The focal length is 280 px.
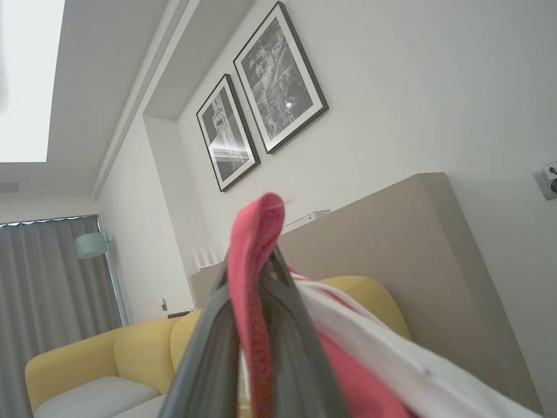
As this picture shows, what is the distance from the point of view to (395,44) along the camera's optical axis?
1089mm

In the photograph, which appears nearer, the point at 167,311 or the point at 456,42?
the point at 456,42

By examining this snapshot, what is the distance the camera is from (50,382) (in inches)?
74.02

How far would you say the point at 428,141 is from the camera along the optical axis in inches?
41.07

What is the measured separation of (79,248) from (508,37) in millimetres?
3323

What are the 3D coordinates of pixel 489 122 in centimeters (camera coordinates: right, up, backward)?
(64.6, 26.6, -92.2)

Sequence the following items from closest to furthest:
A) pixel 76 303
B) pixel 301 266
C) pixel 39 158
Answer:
1. pixel 301 266
2. pixel 39 158
3. pixel 76 303

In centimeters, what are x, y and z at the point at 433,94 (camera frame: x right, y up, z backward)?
(52.5, 38.8, -101.9)

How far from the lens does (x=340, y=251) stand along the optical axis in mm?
1027

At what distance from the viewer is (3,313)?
7.777 feet

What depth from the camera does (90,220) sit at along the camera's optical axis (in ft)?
10.640

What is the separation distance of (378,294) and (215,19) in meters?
1.620

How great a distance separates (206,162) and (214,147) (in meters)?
0.182

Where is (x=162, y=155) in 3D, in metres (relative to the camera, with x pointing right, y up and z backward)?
(-0.866, 0.397, -2.048)

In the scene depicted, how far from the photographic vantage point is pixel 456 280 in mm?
792

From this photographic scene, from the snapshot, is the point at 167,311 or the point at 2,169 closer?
the point at 167,311

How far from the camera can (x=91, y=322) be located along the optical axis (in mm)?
2846

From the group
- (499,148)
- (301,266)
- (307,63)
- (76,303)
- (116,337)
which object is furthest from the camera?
(76,303)

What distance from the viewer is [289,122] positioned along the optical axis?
1.416 meters

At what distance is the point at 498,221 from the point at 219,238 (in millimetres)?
1542

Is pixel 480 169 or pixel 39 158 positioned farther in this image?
pixel 39 158

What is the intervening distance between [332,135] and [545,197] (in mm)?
746

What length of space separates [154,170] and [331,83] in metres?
1.370
